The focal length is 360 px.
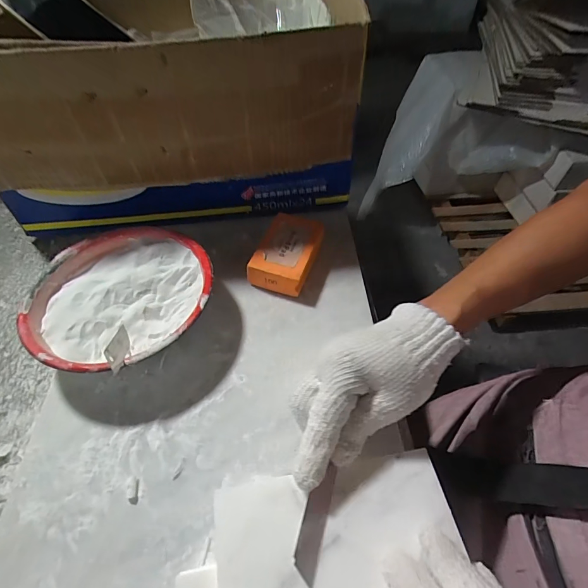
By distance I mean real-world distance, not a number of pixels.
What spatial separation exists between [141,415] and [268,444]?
11.2 cm

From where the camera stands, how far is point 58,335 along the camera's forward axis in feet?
1.061

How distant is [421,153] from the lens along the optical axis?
1.267 m

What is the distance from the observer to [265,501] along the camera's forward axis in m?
0.242

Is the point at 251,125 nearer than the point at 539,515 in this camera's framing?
No

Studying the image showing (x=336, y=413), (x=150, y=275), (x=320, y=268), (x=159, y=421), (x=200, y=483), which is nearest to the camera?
(x=336, y=413)

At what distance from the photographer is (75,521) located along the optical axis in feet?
0.863

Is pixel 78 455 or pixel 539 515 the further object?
pixel 78 455

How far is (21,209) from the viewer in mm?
427

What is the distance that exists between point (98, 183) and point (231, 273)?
17.5 centimetres

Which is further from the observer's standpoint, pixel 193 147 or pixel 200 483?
pixel 193 147

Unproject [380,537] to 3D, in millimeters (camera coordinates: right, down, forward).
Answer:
(55, 154, 230)

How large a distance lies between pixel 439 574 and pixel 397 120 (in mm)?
1329

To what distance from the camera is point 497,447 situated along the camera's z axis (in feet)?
1.038

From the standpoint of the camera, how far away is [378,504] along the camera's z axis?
0.796 ft

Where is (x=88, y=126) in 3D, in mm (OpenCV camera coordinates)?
(-197, -161, 350)

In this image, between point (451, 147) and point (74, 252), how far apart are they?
1.286 metres

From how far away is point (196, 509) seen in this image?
26.6cm

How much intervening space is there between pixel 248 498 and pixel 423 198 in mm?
1426

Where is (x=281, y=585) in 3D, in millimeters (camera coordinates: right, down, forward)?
(-7, 172, 215)

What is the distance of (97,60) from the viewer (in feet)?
1.003

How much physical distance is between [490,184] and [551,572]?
1.506m

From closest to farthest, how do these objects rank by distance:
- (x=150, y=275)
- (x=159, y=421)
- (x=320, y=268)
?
(x=159, y=421)
(x=150, y=275)
(x=320, y=268)
